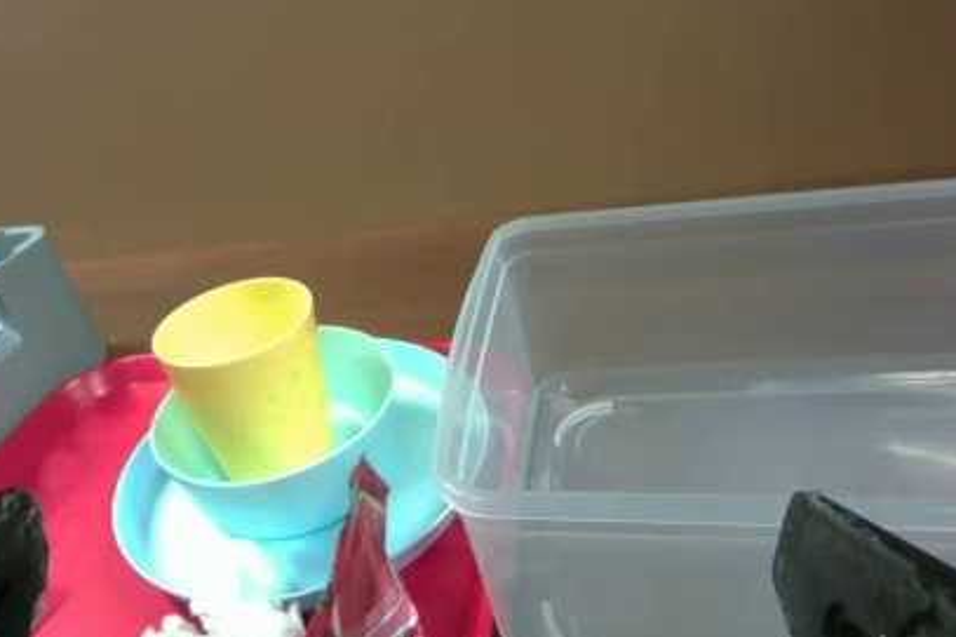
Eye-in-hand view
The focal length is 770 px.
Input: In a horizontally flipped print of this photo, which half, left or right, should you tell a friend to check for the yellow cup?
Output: right
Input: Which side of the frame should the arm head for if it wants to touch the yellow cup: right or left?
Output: left
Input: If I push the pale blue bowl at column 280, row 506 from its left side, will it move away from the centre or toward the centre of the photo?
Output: toward the centre
